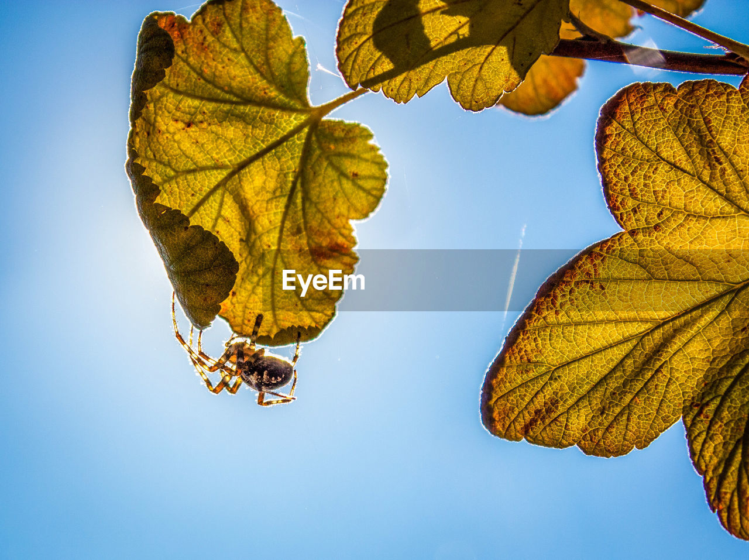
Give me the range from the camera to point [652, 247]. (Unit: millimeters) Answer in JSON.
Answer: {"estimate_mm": 122}
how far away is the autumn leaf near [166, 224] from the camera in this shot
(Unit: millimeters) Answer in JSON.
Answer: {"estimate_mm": 127}
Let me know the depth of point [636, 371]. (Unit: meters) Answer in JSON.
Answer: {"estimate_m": 0.127}
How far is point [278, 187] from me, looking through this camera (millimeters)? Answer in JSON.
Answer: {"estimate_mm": 144}
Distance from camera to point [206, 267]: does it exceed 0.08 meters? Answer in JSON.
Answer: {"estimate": true}
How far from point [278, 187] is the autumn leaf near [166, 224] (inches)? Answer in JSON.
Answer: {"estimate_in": 1.1}
